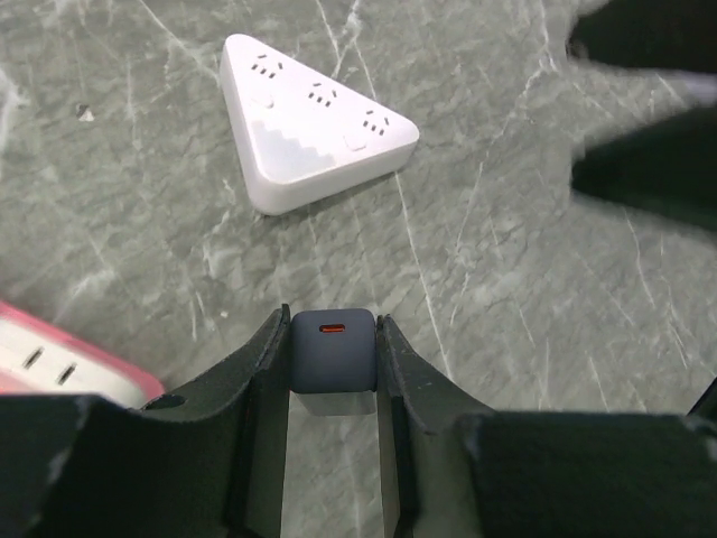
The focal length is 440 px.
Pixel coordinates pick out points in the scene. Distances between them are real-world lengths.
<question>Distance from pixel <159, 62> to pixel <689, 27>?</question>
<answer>31.3 centimetres.</answer>
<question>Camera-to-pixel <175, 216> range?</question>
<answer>27.9 centimetres.</answer>
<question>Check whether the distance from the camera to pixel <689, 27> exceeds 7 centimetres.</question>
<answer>Yes.</answer>
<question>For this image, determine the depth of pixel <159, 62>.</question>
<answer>31.2 centimetres.</answer>
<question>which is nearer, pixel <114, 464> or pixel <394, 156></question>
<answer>Pixel <114, 464>.</answer>
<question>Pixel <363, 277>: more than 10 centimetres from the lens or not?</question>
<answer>Yes.</answer>
